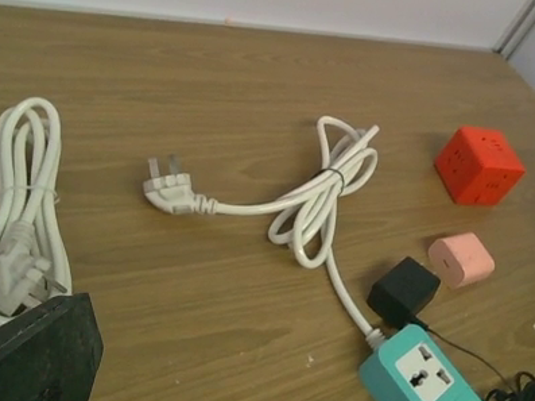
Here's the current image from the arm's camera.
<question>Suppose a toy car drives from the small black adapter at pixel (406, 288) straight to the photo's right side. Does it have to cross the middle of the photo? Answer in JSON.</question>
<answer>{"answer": "no"}</answer>
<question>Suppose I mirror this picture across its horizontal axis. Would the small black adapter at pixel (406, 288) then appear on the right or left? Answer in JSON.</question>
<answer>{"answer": "right"}</answer>
